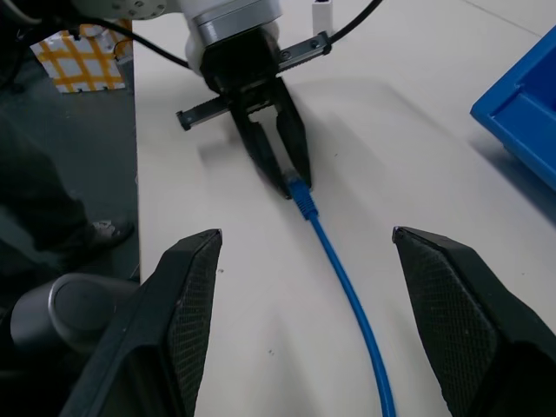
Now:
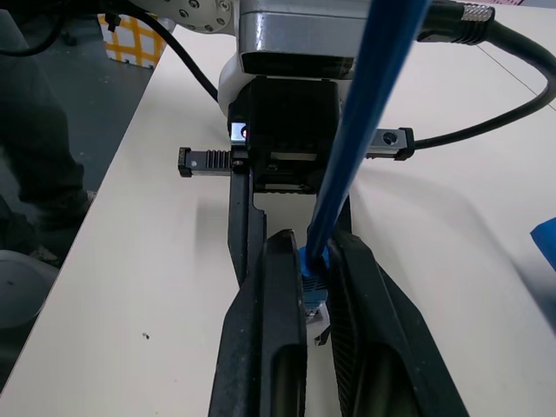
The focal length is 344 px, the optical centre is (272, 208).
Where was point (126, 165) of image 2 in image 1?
[146, 166]
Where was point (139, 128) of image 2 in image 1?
[142, 135]
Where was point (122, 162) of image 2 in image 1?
[141, 164]
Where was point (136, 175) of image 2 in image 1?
[158, 170]
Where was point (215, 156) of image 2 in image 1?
moved
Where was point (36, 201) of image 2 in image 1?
[51, 245]
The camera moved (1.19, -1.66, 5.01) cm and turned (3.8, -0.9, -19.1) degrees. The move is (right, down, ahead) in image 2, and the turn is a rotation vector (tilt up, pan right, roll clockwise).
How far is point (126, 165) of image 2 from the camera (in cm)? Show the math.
Same point in image 1: (146, 166)
Lens distortion: small
Without the rotation = (146, 166) rotated by (-3.8, 0.9, 19.1) degrees = (170, 151)
Disparity in x = 170 - 126 = 44 px
Pixels from centre = 170 - 272 = -102 px
Depth = (focal length · move right - pixels from centre · move ahead) / disparity = (344 · 1.19 - (-102) · 5.01) / 44 = (409.36 - (-511.02)) / 44 = 920.38 / 44 = 20.9 cm
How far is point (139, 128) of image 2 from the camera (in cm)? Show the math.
Same point in image 1: (142, 135)
Lens distortion: small
Without the rotation = (142, 135) rotated by (-3.8, 0.9, 19.1) degrees = (177, 122)
Disparity in x = 177 - 139 = 38 px
Pixels from centre = 177 - 272 = -95 px
Depth = (focal length · move right - pixels from centre · move ahead) / disparity = (344 · 1.19 - (-95) · 5.01) / 38 = (409.36 - (-475.95)) / 38 = 885.31 / 38 = 23.3 cm
